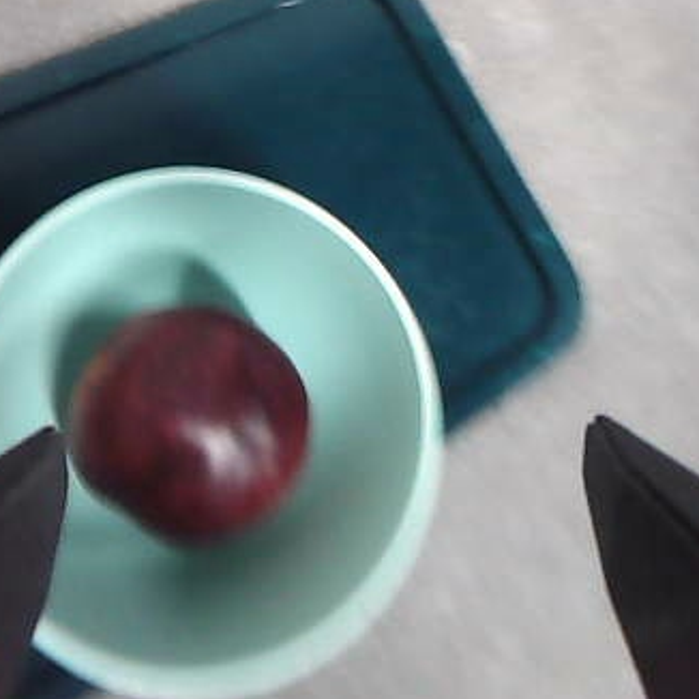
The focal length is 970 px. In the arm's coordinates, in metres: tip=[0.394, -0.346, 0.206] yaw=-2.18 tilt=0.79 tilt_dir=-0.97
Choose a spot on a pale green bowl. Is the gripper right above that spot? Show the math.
Pale green bowl: pixel (378, 324)
Where the gripper would land: (151, 522)
Gap right in the picture ≈ 0.057 m
Gap up in the picture ≈ 0.052 m
Picture right, in the arm's axes = (cos(yaw), sin(yaw)) = (cos(-2.18), sin(-2.18)) = (-0.572, -0.820)
Picture up, in the arm's axes = (-sin(yaw), cos(yaw)) = (0.820, -0.572)
Move = gap right · picture right + gap up · picture up = 0.057 · (-0.572, -0.820) + 0.052 · (0.820, -0.572) = (0.010, -0.076) m
Goal = tip + move = (0.394, -0.346) + (0.010, -0.076) = (0.404, -0.422) m
Distance to move = √(0.010² + (-0.076)²) = 0.077 m
Lined up (within 0.02 m)? 0.077 ≥ 0.02, so no
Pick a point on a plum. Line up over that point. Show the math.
Plum: pixel (194, 421)
Where the gripper would land: (151, 522)
Gap right in the picture ≈ 0.007 m
Gap up in the picture ≈ 0.025 m
Picture right, in the arm's axes = (cos(yaw), sin(yaw)) = (cos(-2.18), sin(-2.18)) = (-0.572, -0.820)
Picture up, in the arm's axes = (-sin(yaw), cos(yaw)) = (0.820, -0.572)
Move = gap right · picture right + gap up · picture up = 0.007 · (-0.572, -0.820) + 0.025 · (0.820, -0.572) = (0.016, -0.020) m
Goal = tip + move = (0.394, -0.346) + (0.016, -0.020) = (0.410, -0.366) m
Distance to move = √(0.016² + (-0.020)²) = 0.026 m
Lined up already (within 0.02 m)? 0.026 ≥ 0.02, so no
